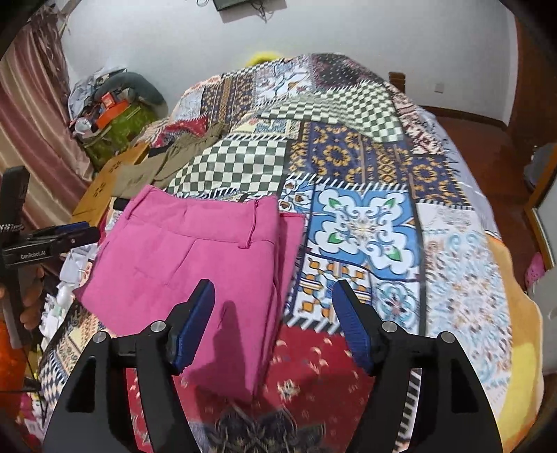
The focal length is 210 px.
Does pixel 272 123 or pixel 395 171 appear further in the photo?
pixel 272 123

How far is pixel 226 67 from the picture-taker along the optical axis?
1144 mm

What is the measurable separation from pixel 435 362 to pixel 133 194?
0.562m

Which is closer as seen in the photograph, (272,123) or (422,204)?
(422,204)

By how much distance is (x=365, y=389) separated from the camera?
113 mm

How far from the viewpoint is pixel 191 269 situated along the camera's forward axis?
164mm

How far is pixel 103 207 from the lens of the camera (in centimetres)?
54.2

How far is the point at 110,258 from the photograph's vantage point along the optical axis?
0.187m

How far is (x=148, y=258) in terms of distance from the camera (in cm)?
17.7

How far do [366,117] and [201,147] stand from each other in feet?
1.148

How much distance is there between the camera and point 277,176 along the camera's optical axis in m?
0.293

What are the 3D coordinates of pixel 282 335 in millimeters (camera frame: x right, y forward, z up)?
(7, 139, -73)

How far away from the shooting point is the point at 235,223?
18.3 cm

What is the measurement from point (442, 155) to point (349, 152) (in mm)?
180

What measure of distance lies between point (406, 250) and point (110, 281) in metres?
0.310

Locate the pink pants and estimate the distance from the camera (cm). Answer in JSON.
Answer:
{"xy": [194, 265], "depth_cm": 16.6}

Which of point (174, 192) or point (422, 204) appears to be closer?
point (422, 204)

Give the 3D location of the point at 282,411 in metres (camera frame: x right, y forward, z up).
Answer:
(0.006, 0.099, -0.112)
